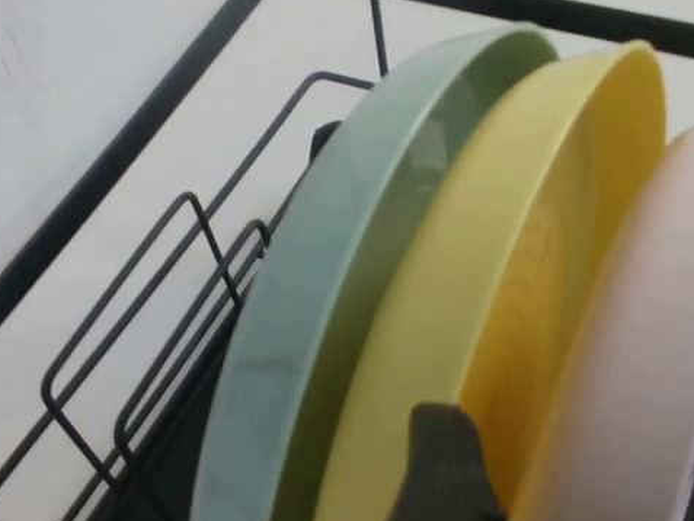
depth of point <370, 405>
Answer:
13.1 centimeters, roughly.
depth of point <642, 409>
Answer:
11.9 centimeters, roughly.
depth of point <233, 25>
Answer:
33.0 centimeters, roughly.
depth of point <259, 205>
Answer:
43.1 centimeters, roughly.
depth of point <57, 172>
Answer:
43.7 centimeters, roughly.
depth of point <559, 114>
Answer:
15.1 centimeters, roughly.
